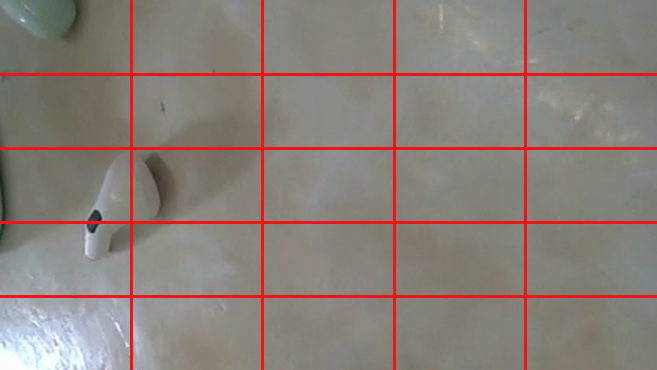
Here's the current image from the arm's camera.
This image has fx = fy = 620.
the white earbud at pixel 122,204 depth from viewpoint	14 centimetres
